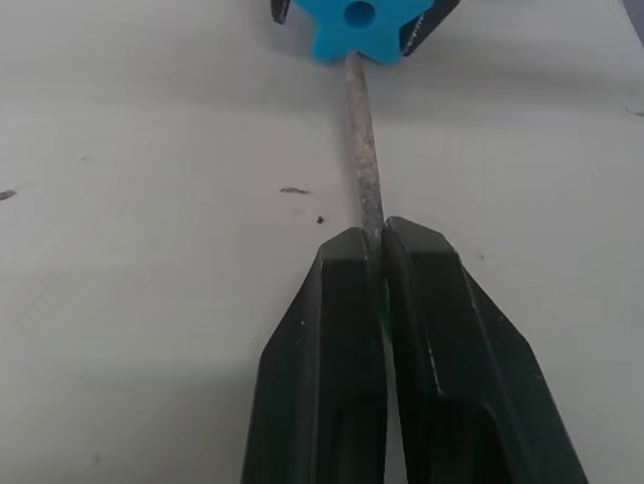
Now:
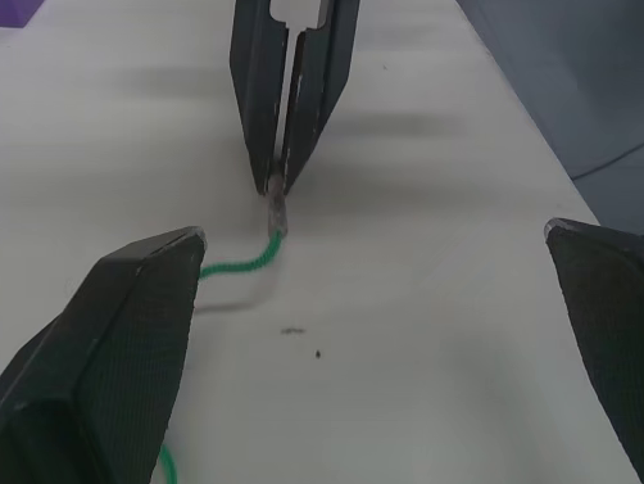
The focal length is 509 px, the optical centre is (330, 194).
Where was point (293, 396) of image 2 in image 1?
[284, 261]
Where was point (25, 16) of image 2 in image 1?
out of view
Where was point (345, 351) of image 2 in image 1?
[352, 221]
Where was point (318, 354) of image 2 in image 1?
[320, 220]
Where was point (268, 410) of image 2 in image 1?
[254, 273]
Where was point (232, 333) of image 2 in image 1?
[224, 184]
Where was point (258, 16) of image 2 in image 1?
out of view
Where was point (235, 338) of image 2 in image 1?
[226, 190]
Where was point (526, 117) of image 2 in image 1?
out of view
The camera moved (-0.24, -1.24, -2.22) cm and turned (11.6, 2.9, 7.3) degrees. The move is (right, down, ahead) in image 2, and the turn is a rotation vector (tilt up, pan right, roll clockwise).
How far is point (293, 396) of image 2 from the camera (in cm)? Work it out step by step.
In image 1: (284, 261)
Lens distortion: small
With the camera's turn undone = (284, 261) rotated by (-11.6, -2.9, -7.3) degrees = (271, 378)
Parallax in x = 271 − 293 = -22 px
Pixels from centre = 271 − 330 = -59 px
Depth = (focal length × move right − pixels from centre × move ahead) ÷ parallax = (509 × (-0.24) − (-59) × (-2.22)) ÷ (-22) = (-122.16 − 130.98) ÷ (-22) = -253.14 ÷ (-22) = 11.5 cm
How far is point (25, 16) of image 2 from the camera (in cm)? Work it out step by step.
In image 1: out of view, so can't triangulate
Depth by eye ≈ 22.5 cm
